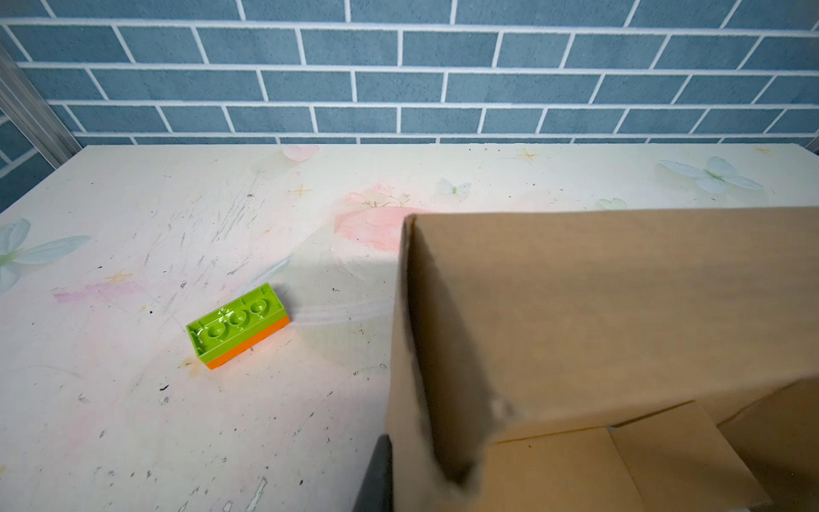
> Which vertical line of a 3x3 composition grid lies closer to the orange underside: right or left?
left
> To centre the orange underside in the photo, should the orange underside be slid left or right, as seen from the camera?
right
